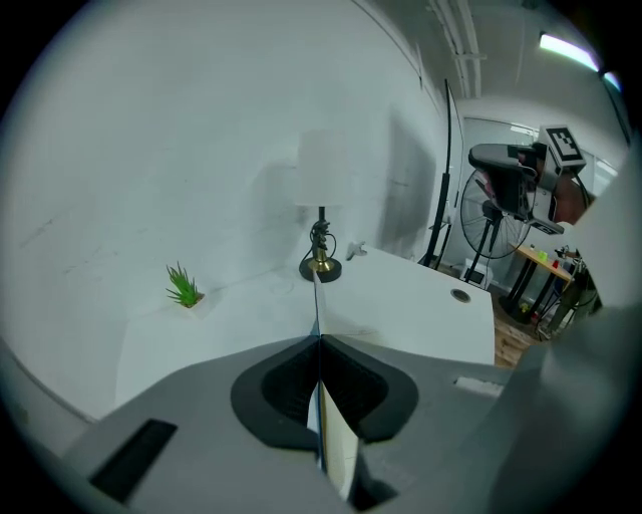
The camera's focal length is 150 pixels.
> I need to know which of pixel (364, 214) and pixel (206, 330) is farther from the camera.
pixel (364, 214)
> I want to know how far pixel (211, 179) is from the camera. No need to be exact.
around 28 centimetres
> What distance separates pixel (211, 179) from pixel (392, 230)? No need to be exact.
around 107 centimetres
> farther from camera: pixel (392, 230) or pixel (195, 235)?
pixel (392, 230)
